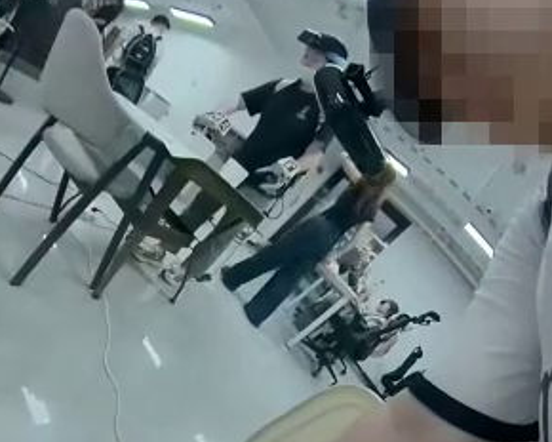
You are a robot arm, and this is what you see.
sensor-to-table at (153, 138) distance (cm): 80
viewer distance to the spot at pixel (19, 433) (cm): 33
distance camera to the spot at pixel (118, 101) (cm): 68
depth separation the spot at pixel (117, 334) to the spot at pixel (109, 292) (cm): 17
lens-to-spot at pixel (189, 155) distance (cm): 88
viewer distance to the spot at pixel (78, 212) (cm): 73
camera range to the spot at pixel (179, 170) (cm): 92
line length the spot at pixel (118, 101) to the table at (153, 138) (cm): 15
